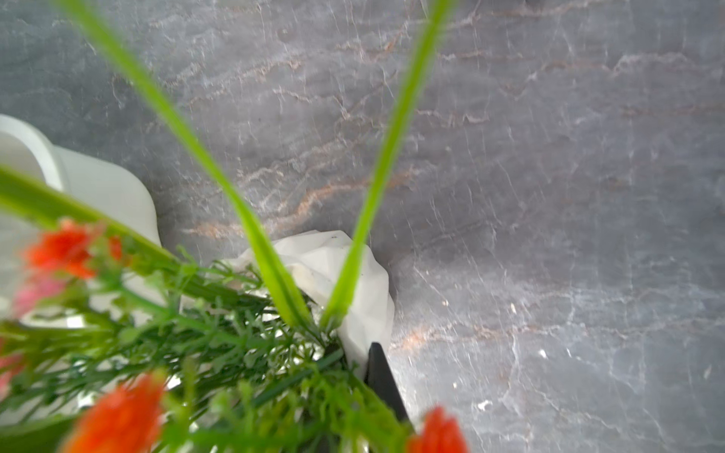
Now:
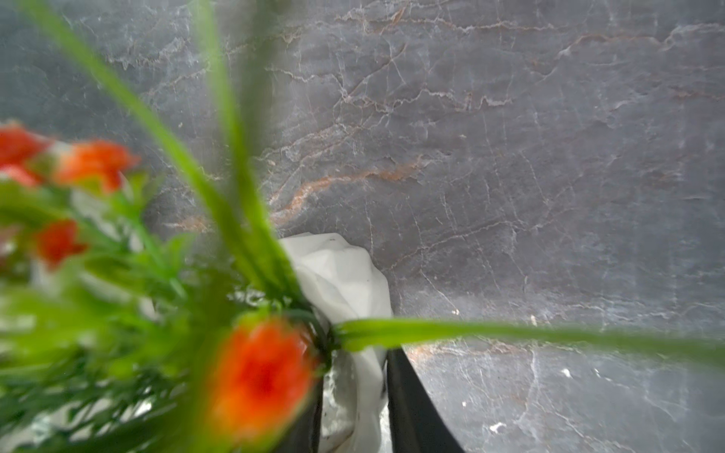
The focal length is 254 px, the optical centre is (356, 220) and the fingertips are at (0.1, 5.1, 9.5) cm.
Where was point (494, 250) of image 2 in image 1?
[478, 247]
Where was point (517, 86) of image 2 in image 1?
[493, 106]
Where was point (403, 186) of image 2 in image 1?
[397, 193]
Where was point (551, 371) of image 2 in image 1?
[529, 353]
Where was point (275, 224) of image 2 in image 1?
[284, 228]
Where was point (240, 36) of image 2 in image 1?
[251, 62]
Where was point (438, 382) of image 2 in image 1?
[431, 366]
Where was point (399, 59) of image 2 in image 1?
[392, 82]
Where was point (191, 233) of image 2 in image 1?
[205, 238]
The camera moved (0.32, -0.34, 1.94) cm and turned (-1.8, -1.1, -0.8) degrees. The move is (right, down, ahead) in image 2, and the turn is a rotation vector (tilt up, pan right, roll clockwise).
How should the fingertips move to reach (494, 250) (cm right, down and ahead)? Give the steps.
Same point in image 1: (478, 247)
Lens distortion: small
Corrected for the turn = (478, 247) rotated by (1.8, 1.1, 0.8) degrees = (483, 241)
Disparity in x = 483 - 494 = -11 px
Pixels from centre = 483 - 356 = 127 px
Depth = (focal length * move right - pixels from centre * move ahead) / disparity = (254 * 0.32 - 127 * 1.94) / (-11) = (81.28 - 246.38) / (-11) = -165.1 / (-11) = 15.0 cm
Right of the camera ~ 8.2 cm
Down from the camera ~ 1.6 cm
Offset = (right, down, depth) - fingertips = (8.2, 1.6, 15.0) - (0.1, 5.1, 9.5) = (8.1, -3.5, 5.5) cm
Between the fingers? no
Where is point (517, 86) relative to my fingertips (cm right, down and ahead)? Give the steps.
Same point in image 1: (493, 106)
Lens distortion: small
Corrected for the turn = (493, 106) rotated by (1.8, 1.1, 0.8) degrees = (503, 97)
Disparity in x = 503 - 517 = -14 px
Pixels from centre = 503 - 356 = 147 px
Depth = (focal length * move right - pixels from centre * move ahead) / disparity = (254 * 0.32 - 147 * 1.94) / (-14) = (81.28 - 285.18) / (-14) = -203.9 / (-14) = 14.6 cm
Right of the camera ~ 9.3 cm
Down from the camera ~ -7.2 cm
Offset = (right, down, depth) - fingertips = (9.3, -7.2, 14.6) - (0.1, 5.1, 9.5) = (9.2, -12.3, 5.1) cm
Between the fingers? no
